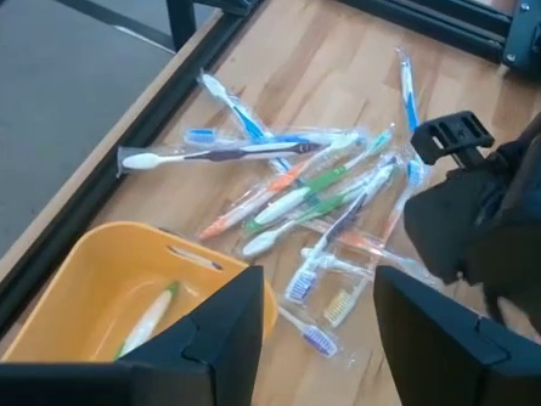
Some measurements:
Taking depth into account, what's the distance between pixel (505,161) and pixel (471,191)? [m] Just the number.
0.026
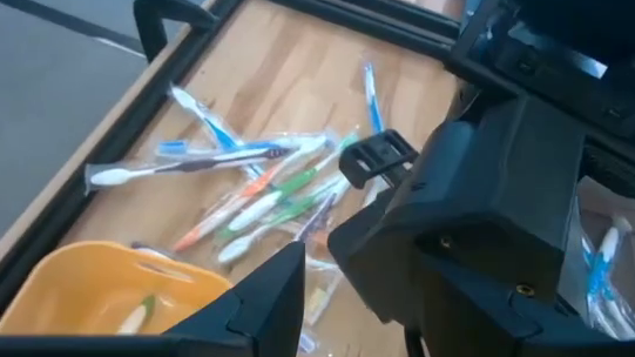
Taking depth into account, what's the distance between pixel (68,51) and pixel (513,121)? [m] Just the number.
1.853
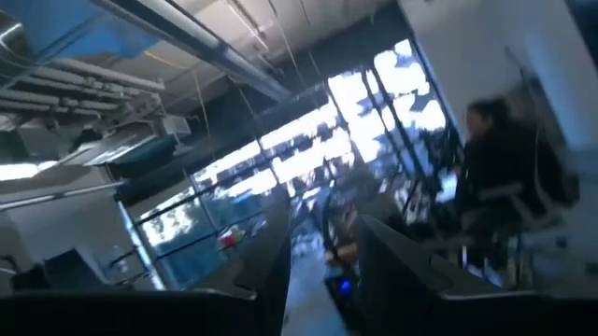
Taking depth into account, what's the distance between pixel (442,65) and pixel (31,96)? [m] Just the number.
4.835
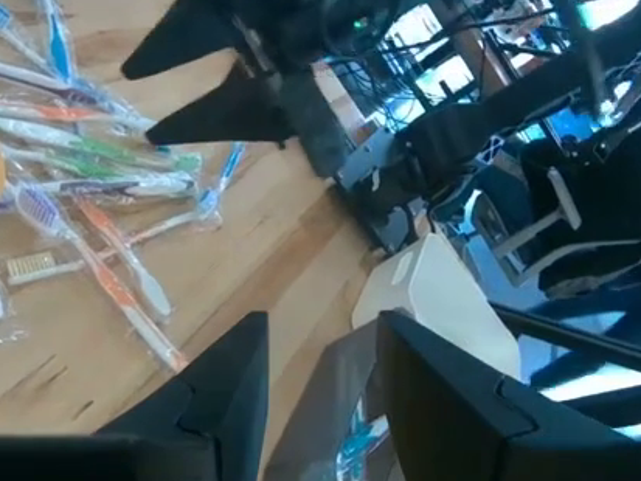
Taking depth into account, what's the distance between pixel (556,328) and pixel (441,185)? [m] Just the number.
0.220
